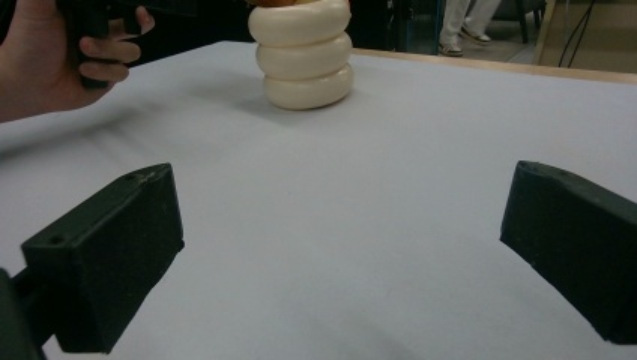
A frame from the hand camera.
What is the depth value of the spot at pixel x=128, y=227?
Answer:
6.9 centimeters
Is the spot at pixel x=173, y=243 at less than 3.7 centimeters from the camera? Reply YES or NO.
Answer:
NO
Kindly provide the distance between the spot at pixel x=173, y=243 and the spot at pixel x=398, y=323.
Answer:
10.3 centimeters
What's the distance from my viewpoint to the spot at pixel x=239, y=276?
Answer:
17.4 centimeters
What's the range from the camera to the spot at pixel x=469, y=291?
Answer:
15.1 centimeters
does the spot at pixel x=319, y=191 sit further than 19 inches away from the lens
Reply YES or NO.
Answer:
NO
